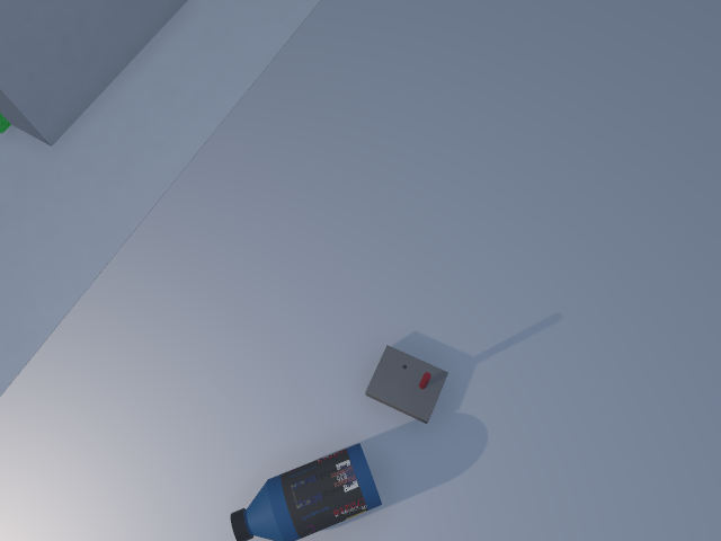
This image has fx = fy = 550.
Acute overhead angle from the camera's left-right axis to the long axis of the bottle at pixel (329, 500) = 21°
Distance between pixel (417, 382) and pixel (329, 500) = 15.9 centimetres
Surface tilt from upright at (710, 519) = 90°
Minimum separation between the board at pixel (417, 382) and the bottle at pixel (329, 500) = 5.4 centimetres
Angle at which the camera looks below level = 67°
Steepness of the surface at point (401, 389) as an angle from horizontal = 0°
